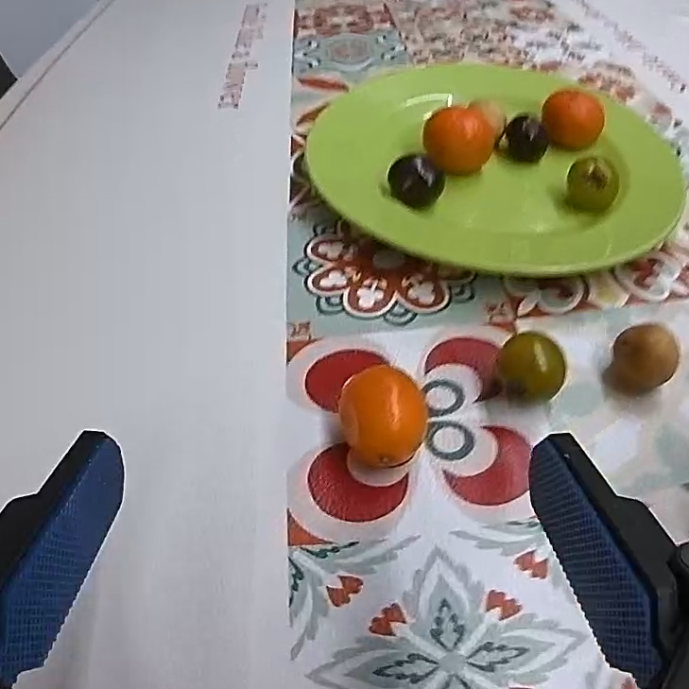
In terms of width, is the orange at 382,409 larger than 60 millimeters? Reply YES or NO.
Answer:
NO
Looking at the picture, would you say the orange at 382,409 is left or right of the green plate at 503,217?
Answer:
left
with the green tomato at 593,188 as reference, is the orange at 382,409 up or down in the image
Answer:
down
